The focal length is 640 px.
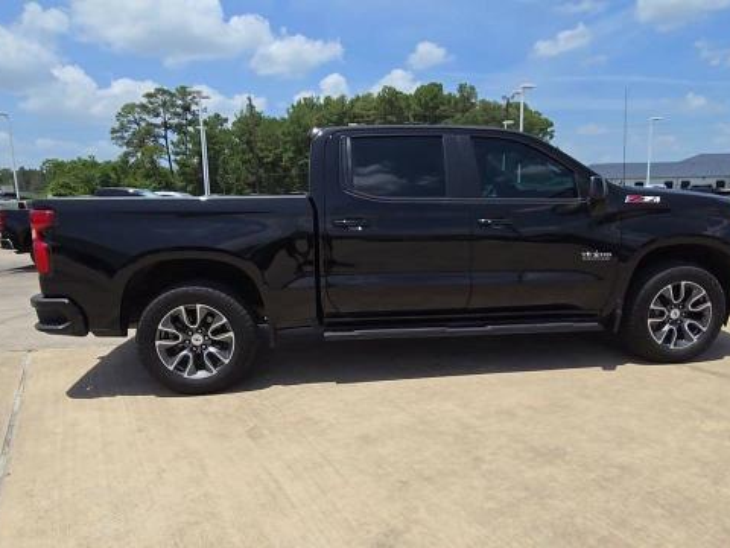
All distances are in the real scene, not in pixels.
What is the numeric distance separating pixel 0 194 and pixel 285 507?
67.0 metres

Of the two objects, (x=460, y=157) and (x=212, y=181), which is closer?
(x=460, y=157)

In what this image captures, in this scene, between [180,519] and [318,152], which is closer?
[180,519]

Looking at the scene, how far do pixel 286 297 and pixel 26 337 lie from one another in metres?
3.69

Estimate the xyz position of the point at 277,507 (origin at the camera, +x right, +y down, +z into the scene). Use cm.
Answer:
(-44, 117, 321)

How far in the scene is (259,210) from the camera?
15.4ft

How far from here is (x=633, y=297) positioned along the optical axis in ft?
17.3

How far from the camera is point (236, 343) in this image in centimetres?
478

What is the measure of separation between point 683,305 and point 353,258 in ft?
9.25

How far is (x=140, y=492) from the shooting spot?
3.40 metres

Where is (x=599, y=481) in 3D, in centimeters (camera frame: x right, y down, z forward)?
(123, 109, 332)

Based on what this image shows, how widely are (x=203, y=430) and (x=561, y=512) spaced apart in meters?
2.30

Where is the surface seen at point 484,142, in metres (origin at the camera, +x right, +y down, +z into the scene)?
(0.95, -1.04, 5.05)

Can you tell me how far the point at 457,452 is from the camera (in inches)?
146

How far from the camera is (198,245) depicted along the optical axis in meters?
4.66

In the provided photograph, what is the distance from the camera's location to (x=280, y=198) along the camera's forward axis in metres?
4.73

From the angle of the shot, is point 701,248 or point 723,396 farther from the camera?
point 701,248

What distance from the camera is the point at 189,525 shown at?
3.08 m

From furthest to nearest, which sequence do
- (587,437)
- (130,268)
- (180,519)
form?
(130,268) > (587,437) > (180,519)

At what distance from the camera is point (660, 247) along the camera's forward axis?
5.20m

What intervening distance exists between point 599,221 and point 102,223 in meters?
3.79

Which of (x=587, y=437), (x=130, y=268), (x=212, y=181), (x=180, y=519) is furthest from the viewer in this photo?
(x=212, y=181)

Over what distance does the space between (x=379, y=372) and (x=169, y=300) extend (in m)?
1.75
